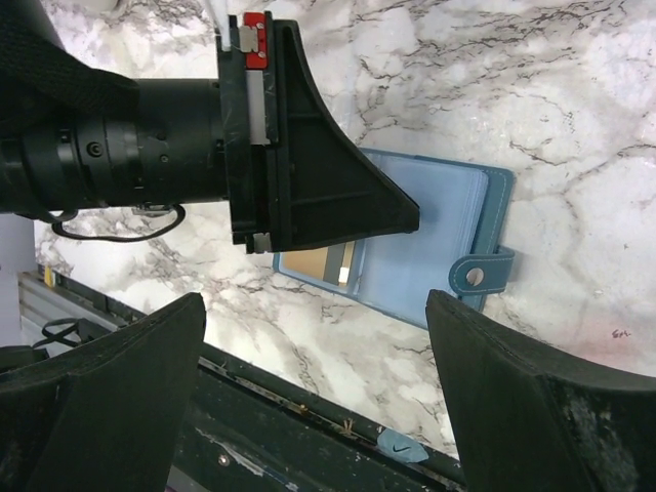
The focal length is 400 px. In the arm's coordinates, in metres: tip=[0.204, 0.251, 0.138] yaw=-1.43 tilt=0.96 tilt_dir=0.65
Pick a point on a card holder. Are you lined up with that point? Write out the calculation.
Card holder: at (456, 248)
Spot straight below the gripper: (428, 268)
Error right in the picture: about 0.017 m
Error up in the picture: about 0.013 m
Picture right, in the arm's axes = (cos(yaw), sin(yaw)) = (cos(-1.43), sin(-1.43)) = (0.140, -0.990)
Picture up, in the arm's axes = (-sin(yaw), cos(yaw)) = (0.990, 0.140)
Move = error right * picture right + error up * picture up = 0.017 * (0.140, -0.990) + 0.013 * (0.990, 0.140) = (0.015, -0.015) m
Target = tip + move = (0.204, 0.251) + (0.015, -0.015) = (0.219, 0.236) m
Length of the move = sqrt(0.015^2 + (-0.015)^2) = 0.021 m
Lined up (within 0.02 m)? 0.021 >= 0.02, so no
